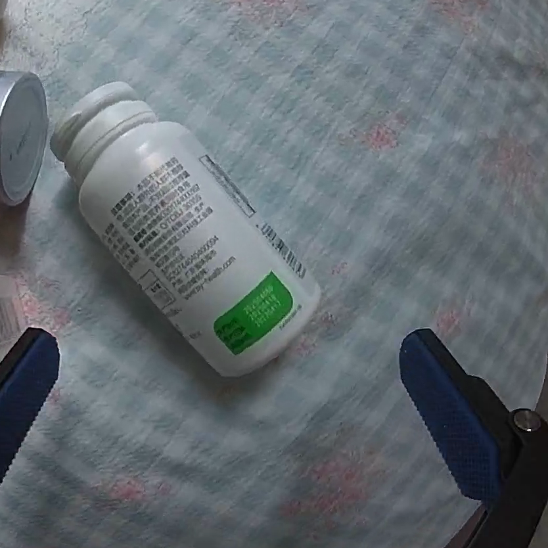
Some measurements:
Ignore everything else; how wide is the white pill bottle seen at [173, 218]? 4.4 centimetres.
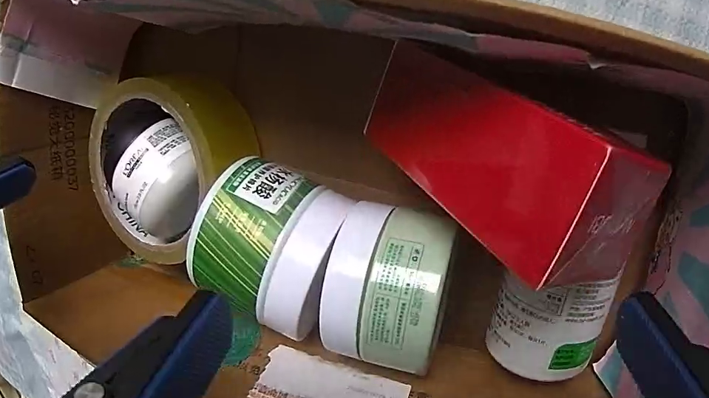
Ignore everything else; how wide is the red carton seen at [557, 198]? 4.3 centimetres.
